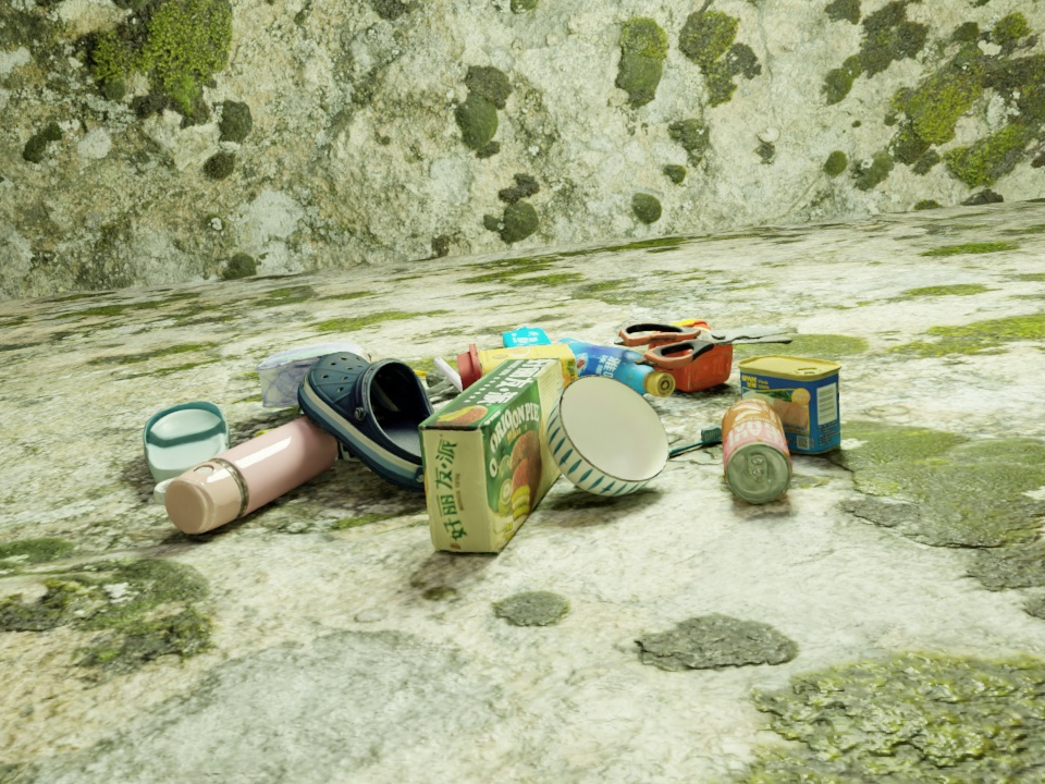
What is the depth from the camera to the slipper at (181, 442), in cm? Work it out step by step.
Edge pixels: (144, 453), (226, 421)
Physical size parallel to the image plane ≈ 10.2 cm
Size in the image = √((226 - 144)² + (453 - 421)²) = 88 px
Focal length ≈ 1000 px
Distance = focal length × physical size / size in the image = 1000 × 10.2 / 88 = 115.9 cm
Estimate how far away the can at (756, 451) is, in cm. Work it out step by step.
Edge pixels: (750, 399), (761, 504)
Physical size parallel to the image plane ≈ 9.7 cm
Size in the image = √((761 - 750)² + (504 - 399)²) = 106 px
Distance = focal length × physical size / size in the image = 1000 × 9.7 / 106 = 91.5 cm
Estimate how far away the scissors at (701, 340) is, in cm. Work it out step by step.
Edge pixels: (621, 340), (792, 340)
Physical size parallel to the image plane ≈ 20.6 cm
Size in the image = 792 - 621 = 171 px
Distance = focal length × physical size / size in the image = 1000 × 20.6 / 171 = 120.5 cm
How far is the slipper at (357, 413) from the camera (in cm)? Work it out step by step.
Edge pixels: (298, 388), (423, 482)
Physical size parallel to the image plane ≈ 16.2 cm
Size in the image = √((423 - 298)² + (482 - 388)²) = 156 px
Distance = focal length × physical size / size in the image = 1000 × 16.2 / 156 = 103.8 cm
